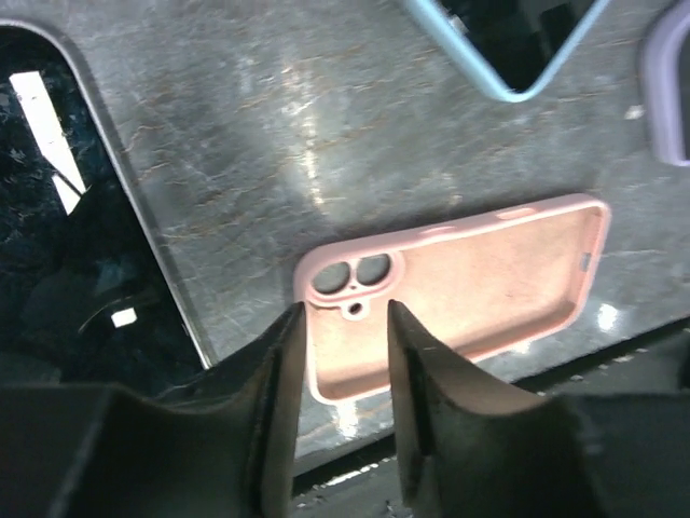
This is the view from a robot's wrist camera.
The range from the camera to the pink phone case at 474,281 is 199 mm.
The Euclidean distance from the surface at 171,33 to the pink phone case at 474,281 measures 154 mm.
Of the surface at 406,316 and the surface at 268,431, nearest the camera position is the surface at 268,431.
From the look of it, the surface at 171,33 is 114 mm from the camera.
Between the surface at 412,338 and the surface at 329,285, the lens is nearest to the surface at 412,338.
Relative to the camera, the surface at 315,423 sits at a depth of 204 mm.
Going straight from the surface at 406,316 to the surface at 551,186 covers 110 mm.
The photo places the surface at 551,186 at a depth of 193 mm.
